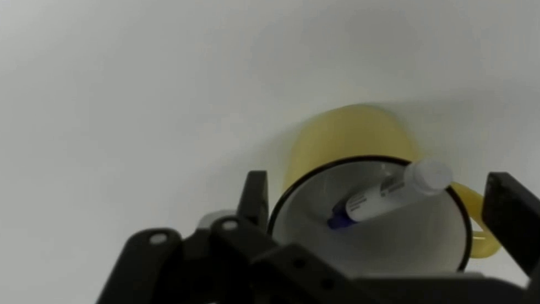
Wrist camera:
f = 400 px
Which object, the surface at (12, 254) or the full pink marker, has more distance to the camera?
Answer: No full pink marker in this image
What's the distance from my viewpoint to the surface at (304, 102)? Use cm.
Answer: 25.0
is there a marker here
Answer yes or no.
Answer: Yes
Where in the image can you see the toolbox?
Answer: Toolbox not found
